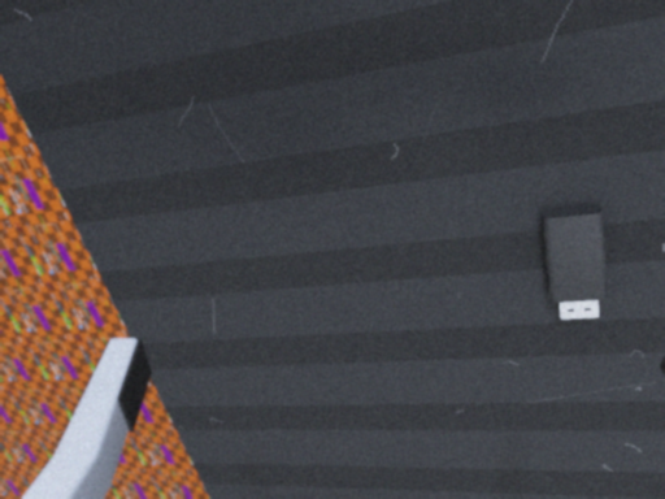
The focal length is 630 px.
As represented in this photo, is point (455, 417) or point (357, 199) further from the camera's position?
point (455, 417)

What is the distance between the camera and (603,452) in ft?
0.94

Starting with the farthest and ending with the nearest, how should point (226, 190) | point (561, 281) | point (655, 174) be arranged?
point (226, 190) → point (561, 281) → point (655, 174)

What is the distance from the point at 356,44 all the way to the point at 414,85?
0.03 meters

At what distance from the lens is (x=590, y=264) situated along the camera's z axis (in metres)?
0.23

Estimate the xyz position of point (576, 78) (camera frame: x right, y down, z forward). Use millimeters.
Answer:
(80, -56, 207)

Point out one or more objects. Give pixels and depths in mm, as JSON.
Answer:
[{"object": "plug", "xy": [576, 259], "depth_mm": 233}]

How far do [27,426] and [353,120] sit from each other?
185.9 cm

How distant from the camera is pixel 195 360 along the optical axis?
12.57 inches

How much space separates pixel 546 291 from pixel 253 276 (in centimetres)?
12.4

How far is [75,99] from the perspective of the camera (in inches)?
10.07

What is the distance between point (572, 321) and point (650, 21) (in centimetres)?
11.7

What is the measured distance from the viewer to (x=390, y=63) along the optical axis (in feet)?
0.72

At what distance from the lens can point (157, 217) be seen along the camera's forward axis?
278 mm

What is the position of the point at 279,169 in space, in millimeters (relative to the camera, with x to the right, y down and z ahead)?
(-21, -32, 251)

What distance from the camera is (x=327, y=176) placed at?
0.25m

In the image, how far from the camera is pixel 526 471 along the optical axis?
30.5cm

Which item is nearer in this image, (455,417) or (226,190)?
(226,190)
